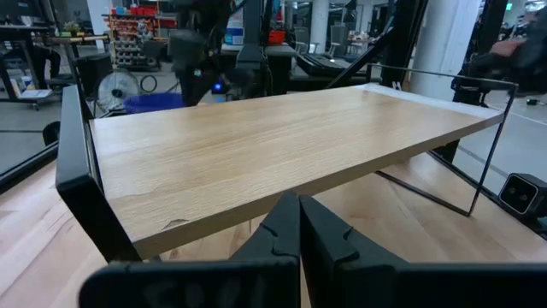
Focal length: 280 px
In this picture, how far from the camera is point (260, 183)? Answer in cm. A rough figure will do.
Point (260, 183) sits about 16 cm away.
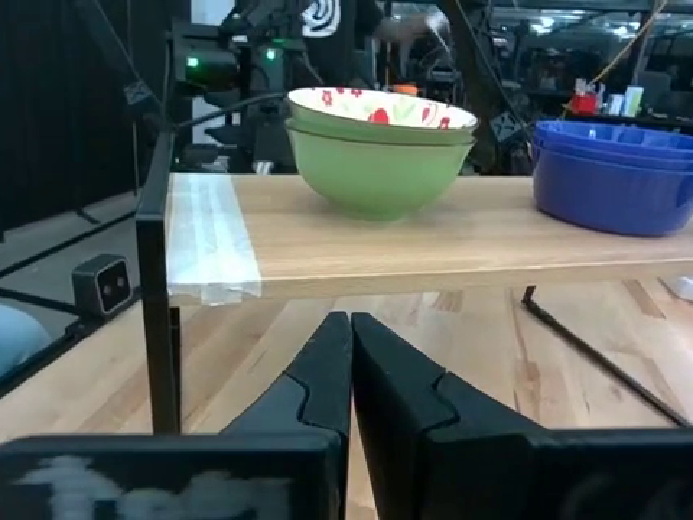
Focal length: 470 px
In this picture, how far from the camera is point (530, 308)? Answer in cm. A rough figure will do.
Point (530, 308) sits about 53 cm away.
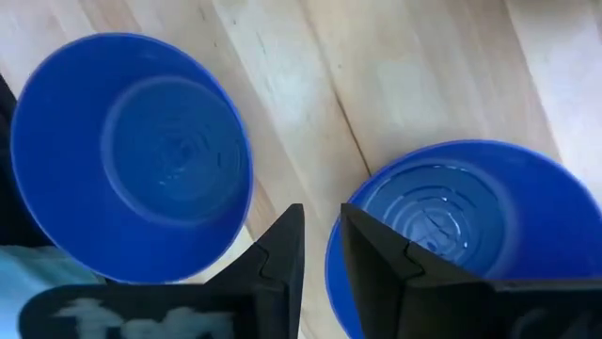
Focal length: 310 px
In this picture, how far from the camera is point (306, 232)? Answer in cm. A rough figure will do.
Point (306, 232) sits about 19 cm away.
